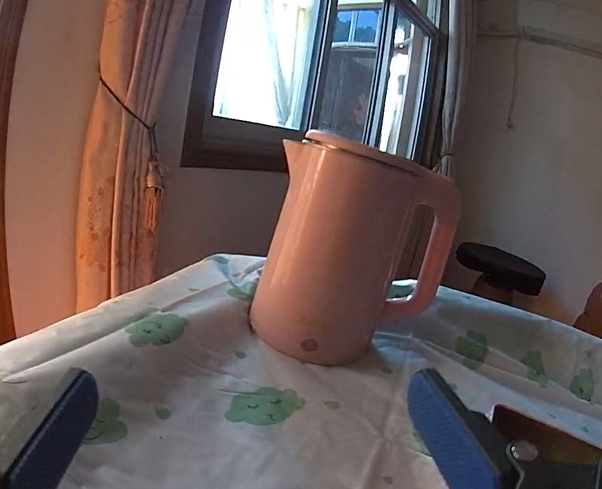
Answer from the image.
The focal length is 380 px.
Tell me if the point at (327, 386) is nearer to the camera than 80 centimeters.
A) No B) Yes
B)

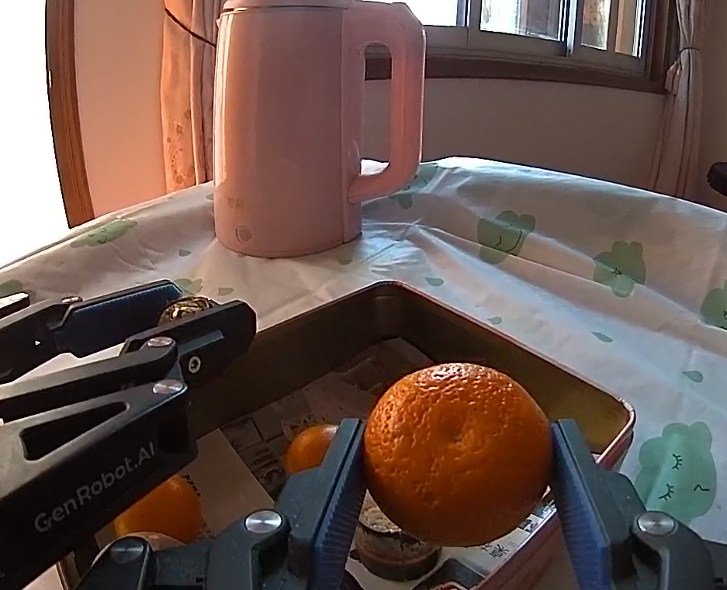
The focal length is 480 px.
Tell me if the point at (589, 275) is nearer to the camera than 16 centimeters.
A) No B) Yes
A)

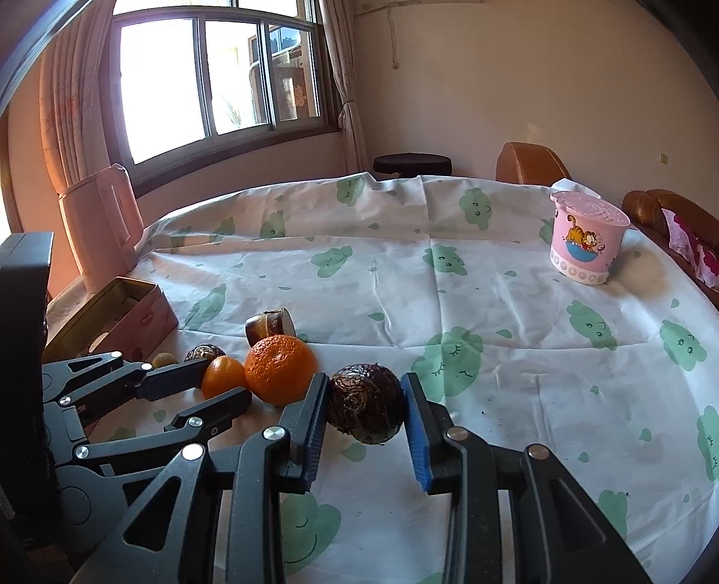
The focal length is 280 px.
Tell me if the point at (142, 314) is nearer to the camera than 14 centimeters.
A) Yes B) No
B)

